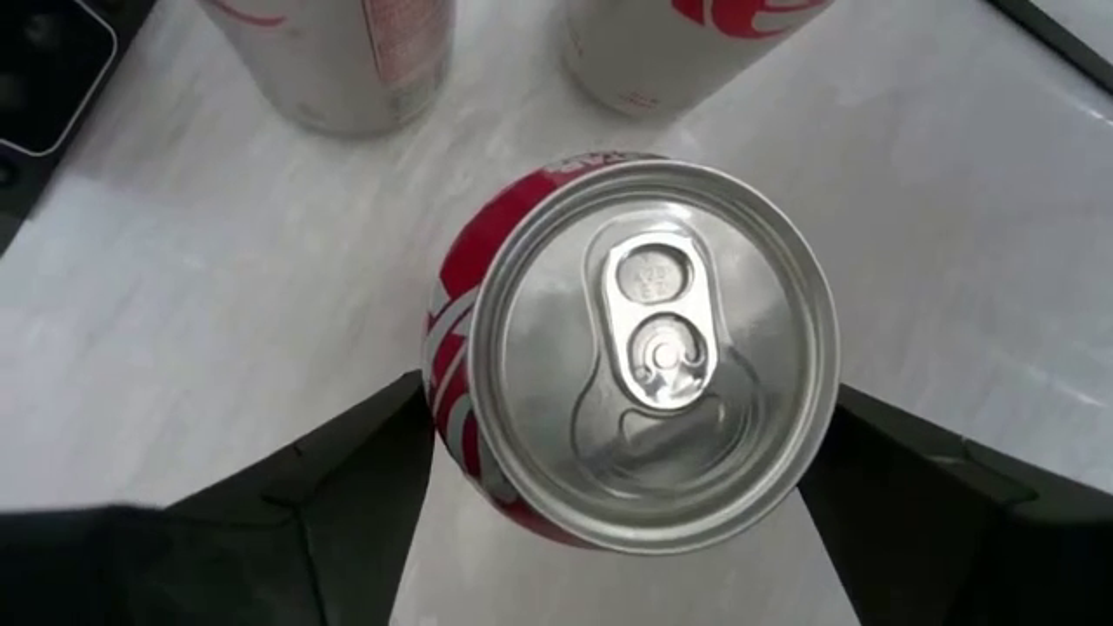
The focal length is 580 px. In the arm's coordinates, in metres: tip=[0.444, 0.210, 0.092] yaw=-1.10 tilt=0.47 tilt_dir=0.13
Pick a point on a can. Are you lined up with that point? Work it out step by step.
Can: pixel (632, 355)
Going straight down, the gripper lands at: (613, 412)
Gap right in the image ≈ -0.006 m (measured in the arm's xy plane; from this camera angle, the point appears right of the landing spot)
Gap up in the image ≈ 0.011 m
Image right, in the arm's axes = (cos(yaw), sin(yaw)) = (cos(-1.10), sin(-1.10)) = (0.454, -0.891)
Image up, in the arm's axes = (-sin(yaw), cos(yaw)) = (0.891, 0.454)
Move = gap right × image right + gap up × image up = -0.006 × (0.454, -0.891) + 0.011 × (0.891, 0.454) = (0.007, 0.010) m
Goal = tip + move = (0.444, 0.210) + (0.007, 0.010) = (0.451, 0.220) m
Length of the move = √(0.007² + 0.010²) = 0.012 m
Lined up (within 0.02 m)? 0.012 < 0.02, so yes
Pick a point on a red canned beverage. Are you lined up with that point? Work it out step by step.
Red canned beverage: pixel (654, 51)
Going straight down, the gripper lands at: (613, 412)
Gap right in the image ≈ 0.024 m
Gap up in the image ≈ 0.097 m
Image right, in the arm's axes = (cos(yaw), sin(yaw)) = (cos(-1.10), sin(-1.10)) = (0.454, -0.891)
Image up, in the arm's axes = (-sin(yaw), cos(yaw)) = (0.891, 0.454)
Move = gap right × image right + gap up × image up = 0.024 × (0.454, -0.891) + 0.097 × (0.891, 0.454) = (0.097, 0.023) m
Goal = tip + move = (0.444, 0.210) + (0.097, 0.023) = (0.541, 0.233) m
Length of the move = √(0.097² + 0.023²) = 0.100 m
Lined up (within 0.02 m)? 0.100 ≥ 0.02, so no
